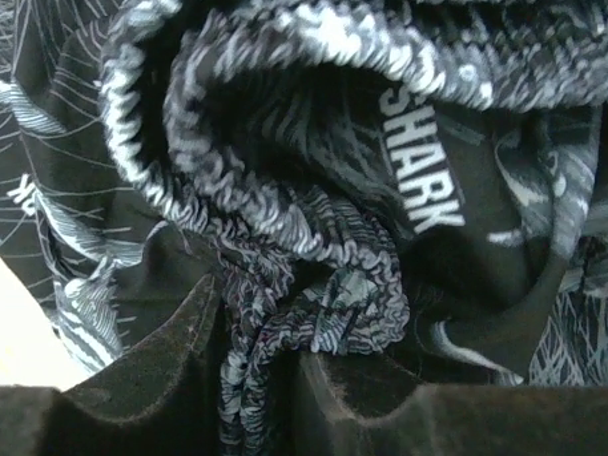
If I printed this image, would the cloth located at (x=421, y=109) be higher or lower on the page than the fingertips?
higher
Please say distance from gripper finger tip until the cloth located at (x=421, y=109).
74 mm
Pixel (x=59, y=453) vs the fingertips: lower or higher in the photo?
lower
